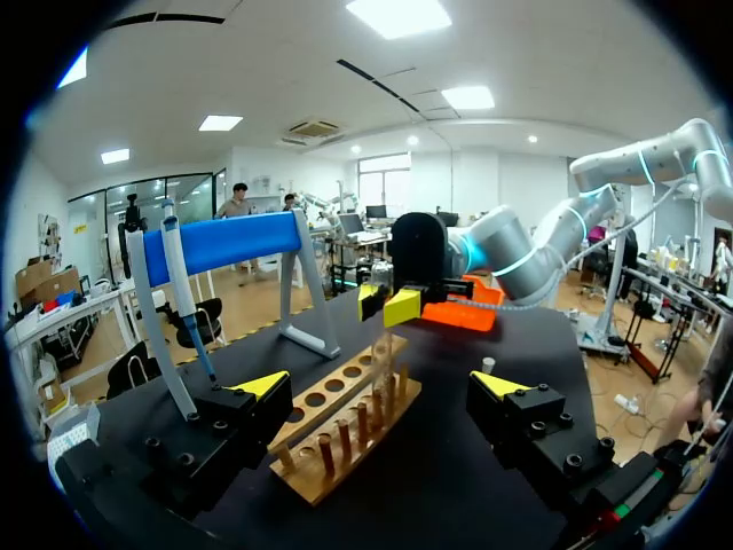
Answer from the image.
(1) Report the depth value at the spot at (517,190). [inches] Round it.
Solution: ~165 in
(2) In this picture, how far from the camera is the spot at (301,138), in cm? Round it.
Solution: ~398 cm
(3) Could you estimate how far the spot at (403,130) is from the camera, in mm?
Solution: ~3666 mm
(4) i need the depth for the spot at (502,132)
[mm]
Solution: ~3160 mm
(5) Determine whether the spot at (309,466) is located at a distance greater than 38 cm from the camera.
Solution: No
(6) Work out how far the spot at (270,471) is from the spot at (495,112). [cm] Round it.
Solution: ~413 cm
